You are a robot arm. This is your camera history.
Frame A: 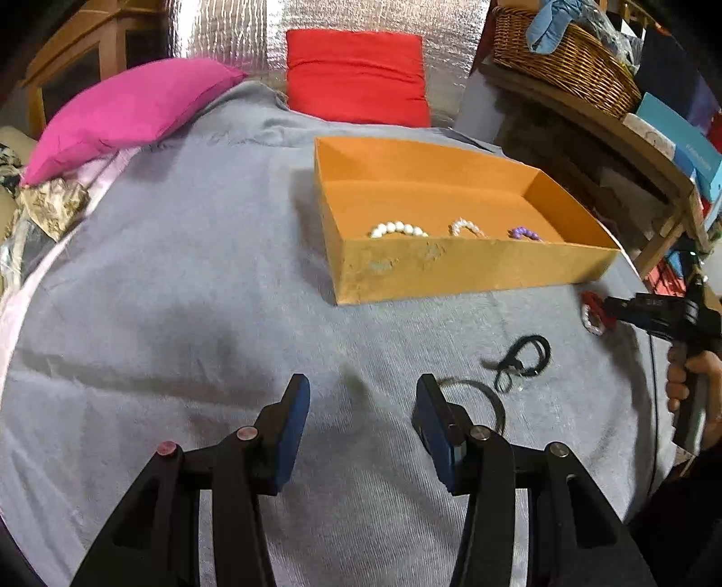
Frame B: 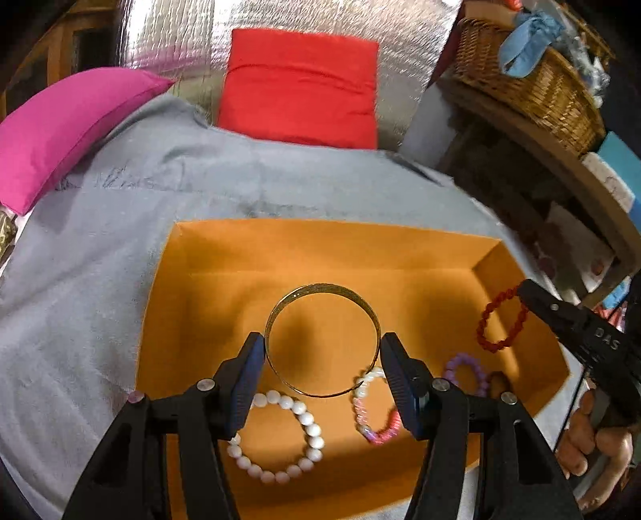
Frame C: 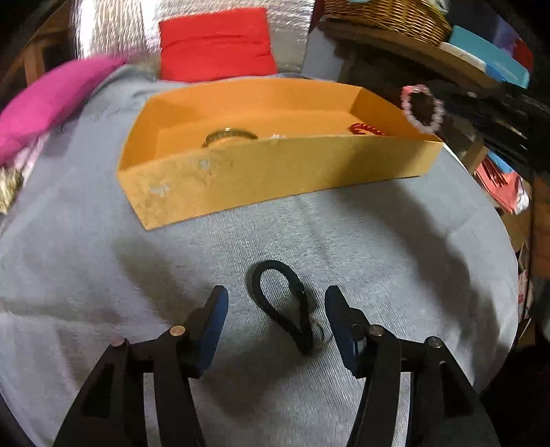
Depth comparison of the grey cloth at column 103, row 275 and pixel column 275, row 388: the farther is the grey cloth at column 103, row 275.
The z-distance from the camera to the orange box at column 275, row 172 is 157 millimeters.
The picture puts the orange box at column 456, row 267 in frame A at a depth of 194 millimeters.
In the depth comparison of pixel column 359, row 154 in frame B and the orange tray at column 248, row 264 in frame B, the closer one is the orange tray at column 248, row 264 in frame B.
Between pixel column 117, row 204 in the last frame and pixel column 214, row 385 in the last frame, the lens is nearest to pixel column 214, row 385 in the last frame.
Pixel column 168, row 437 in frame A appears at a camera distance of 128 millimeters.
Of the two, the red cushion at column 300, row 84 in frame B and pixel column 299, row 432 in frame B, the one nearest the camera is pixel column 299, row 432 in frame B.
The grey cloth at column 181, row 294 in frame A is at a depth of 194 millimeters.
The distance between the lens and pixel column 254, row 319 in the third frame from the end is 191 millimeters.
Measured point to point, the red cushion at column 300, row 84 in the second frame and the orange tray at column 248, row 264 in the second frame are 500 millimeters apart.
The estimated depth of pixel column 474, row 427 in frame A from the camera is 78 millimeters.
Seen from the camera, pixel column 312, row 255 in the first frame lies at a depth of 236 millimeters.
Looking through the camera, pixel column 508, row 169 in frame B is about 620 millimeters away.
